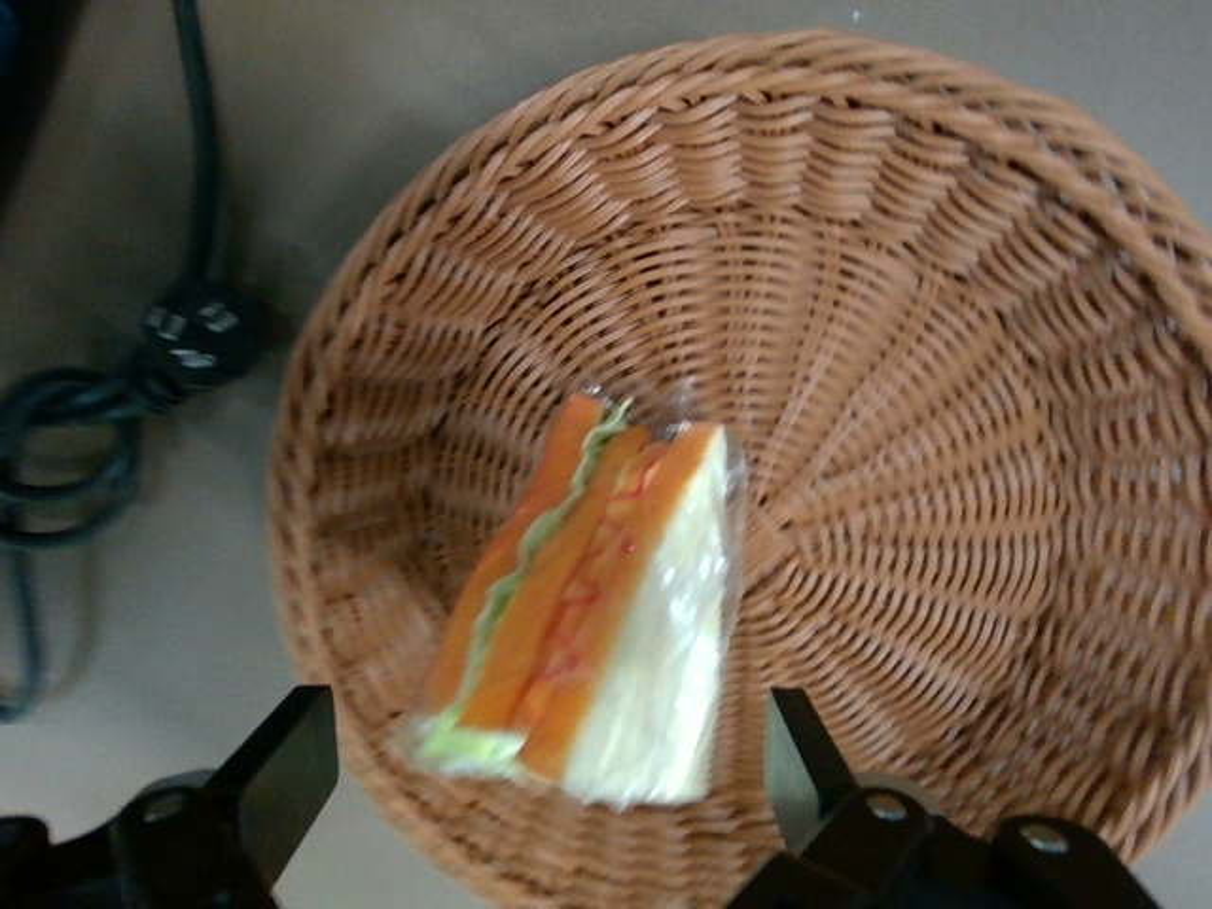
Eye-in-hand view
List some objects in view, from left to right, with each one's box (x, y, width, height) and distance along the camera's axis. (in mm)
black power cord: [0, 0, 265, 723]; 245 mm
brown wicker basket: [271, 32, 941, 875]; 228 mm
wrapped sandwich: [411, 396, 328, 411]; 160 mm

